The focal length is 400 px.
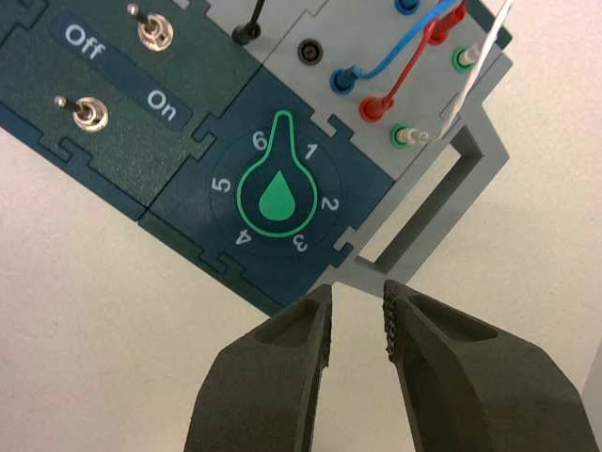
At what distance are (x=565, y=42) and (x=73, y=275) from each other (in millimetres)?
432

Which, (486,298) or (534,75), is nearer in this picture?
(534,75)

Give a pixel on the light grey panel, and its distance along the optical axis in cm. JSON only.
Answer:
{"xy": [362, 52], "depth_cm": 21.8}

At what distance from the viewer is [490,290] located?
0.35 metres

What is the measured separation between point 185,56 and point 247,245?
105 millimetres

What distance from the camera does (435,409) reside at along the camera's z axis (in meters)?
0.10

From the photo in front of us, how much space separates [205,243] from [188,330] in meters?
0.13

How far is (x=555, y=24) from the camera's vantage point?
306mm

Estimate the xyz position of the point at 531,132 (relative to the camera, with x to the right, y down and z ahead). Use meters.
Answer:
(0.196, -0.080, 0.322)

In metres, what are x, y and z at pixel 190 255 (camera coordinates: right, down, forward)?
(-0.061, 0.017, 0.230)

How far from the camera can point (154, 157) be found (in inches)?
8.63

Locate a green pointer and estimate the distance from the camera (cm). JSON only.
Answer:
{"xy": [277, 194], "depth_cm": 20.7}

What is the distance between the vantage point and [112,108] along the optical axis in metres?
0.21

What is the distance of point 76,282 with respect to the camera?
316 millimetres

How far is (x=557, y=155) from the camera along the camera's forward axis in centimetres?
32.8

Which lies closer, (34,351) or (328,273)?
(328,273)

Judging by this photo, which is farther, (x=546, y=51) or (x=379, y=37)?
(x=546, y=51)

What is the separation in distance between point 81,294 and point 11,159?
0.11 meters

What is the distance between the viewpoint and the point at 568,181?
1.094 feet
